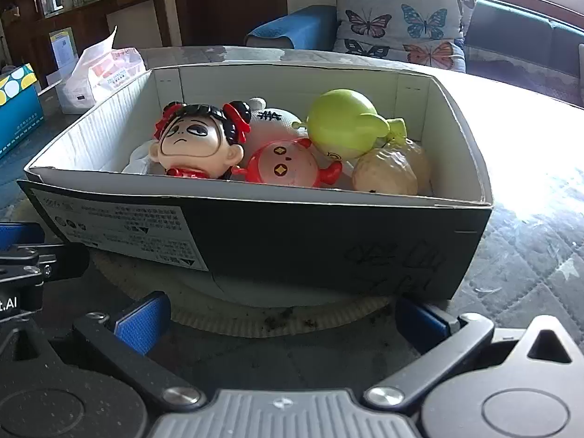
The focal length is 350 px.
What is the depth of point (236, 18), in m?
2.199
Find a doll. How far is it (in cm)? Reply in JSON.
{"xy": [201, 139], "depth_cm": 21.2}
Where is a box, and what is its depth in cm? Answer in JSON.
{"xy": [351, 242], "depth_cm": 15.9}
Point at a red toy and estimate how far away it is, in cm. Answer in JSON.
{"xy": [281, 162], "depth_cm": 20.7}
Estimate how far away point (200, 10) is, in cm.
227.0
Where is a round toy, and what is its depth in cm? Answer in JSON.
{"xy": [343, 124], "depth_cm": 21.2}
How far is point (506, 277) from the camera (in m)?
0.190
